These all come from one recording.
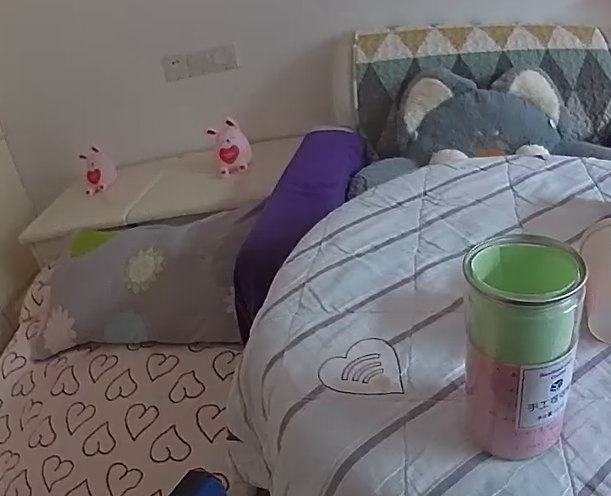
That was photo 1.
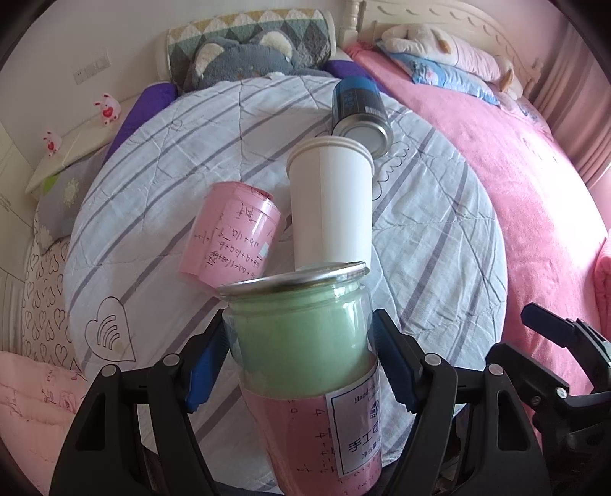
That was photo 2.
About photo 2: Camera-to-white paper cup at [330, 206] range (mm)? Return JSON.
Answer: {"result_mm": 150}
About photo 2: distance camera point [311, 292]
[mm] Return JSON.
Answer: {"result_mm": 79}
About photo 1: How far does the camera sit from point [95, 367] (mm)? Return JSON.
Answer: {"result_mm": 1192}
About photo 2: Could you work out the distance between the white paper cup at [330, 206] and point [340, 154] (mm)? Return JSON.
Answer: {"result_mm": 41}
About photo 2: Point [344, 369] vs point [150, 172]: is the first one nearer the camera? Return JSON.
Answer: {"result": true}
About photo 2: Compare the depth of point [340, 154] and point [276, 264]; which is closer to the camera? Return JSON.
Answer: {"result": "point [340, 154]"}
